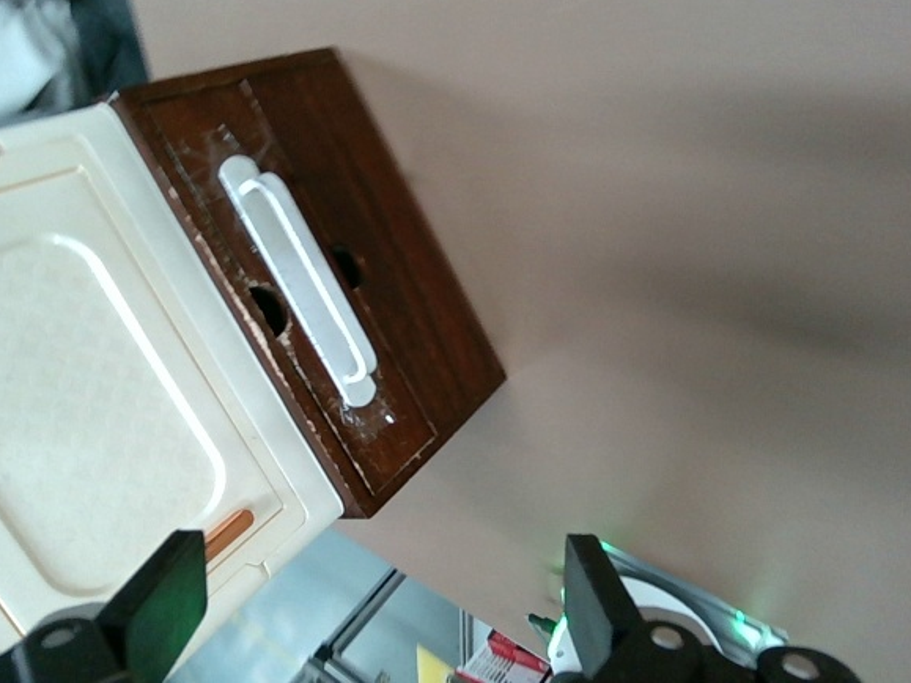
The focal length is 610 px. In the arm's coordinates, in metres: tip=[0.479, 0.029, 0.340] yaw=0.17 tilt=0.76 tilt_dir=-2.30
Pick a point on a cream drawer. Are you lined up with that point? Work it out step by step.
Cream drawer: pixel (70, 383)
Where the gripper would land if it went straight down: (723, 145)
Offset right in the picture ≈ -0.263 m
Offset up in the picture ≈ -0.102 m
Picture right, in the arm's axes = (cos(yaw), sin(yaw)) = (cos(0.17), sin(0.17)) = (0.986, 0.169)
Picture up, in the arm's axes = (-sin(yaw), cos(yaw)) = (-0.169, 0.986)
Move = offset right × picture right + offset up × picture up = -0.263 × (0.986, 0.169) + (-0.102) × (-0.169, 0.986) = (-0.242, -0.145) m
New position = tip + move = (0.479, 0.029) + (-0.242, -0.145) = (0.237, -0.116) m
Distance to move = √((-0.242)² + (-0.145)²) = 0.282 m
Lined up (within 0.02 m)? 0.282 ≥ 0.02, so no
